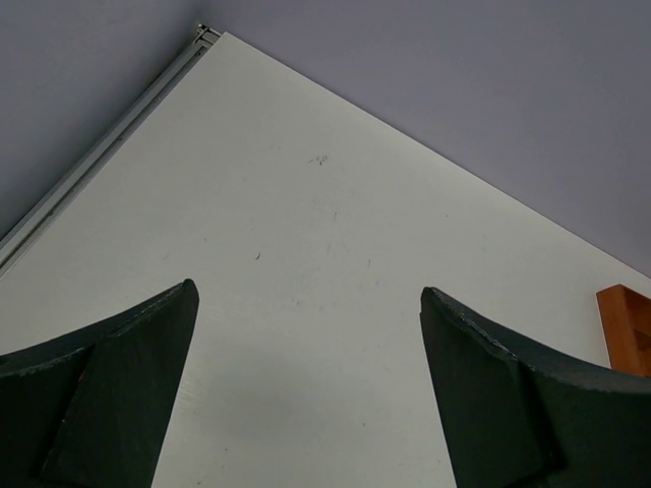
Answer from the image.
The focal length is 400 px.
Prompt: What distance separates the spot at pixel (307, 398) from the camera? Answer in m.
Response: Somewhere near 0.46m.

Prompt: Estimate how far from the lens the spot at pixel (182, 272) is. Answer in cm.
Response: The spot at pixel (182, 272) sits about 47cm away.

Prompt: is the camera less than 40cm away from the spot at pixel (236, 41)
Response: no

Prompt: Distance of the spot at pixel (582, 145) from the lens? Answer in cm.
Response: It's 68cm away.

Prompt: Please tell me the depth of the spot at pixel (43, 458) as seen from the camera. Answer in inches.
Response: The spot at pixel (43, 458) sits about 3in away.

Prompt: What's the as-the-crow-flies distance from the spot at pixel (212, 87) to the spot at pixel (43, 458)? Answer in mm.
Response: Estimated: 635mm.

